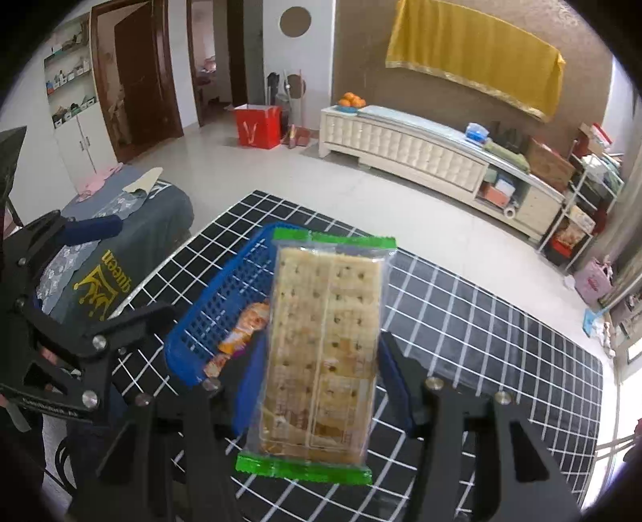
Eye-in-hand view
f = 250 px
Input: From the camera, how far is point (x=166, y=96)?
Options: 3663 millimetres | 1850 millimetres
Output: 1850 millimetres
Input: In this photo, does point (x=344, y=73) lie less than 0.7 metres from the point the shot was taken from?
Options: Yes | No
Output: No
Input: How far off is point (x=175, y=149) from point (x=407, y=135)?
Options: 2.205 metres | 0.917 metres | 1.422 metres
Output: 2.205 metres
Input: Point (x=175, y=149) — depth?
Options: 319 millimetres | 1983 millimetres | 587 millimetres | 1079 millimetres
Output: 1983 millimetres
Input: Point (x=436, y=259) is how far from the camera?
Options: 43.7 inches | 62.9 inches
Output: 43.7 inches
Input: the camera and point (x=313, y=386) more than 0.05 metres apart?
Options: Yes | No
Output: Yes
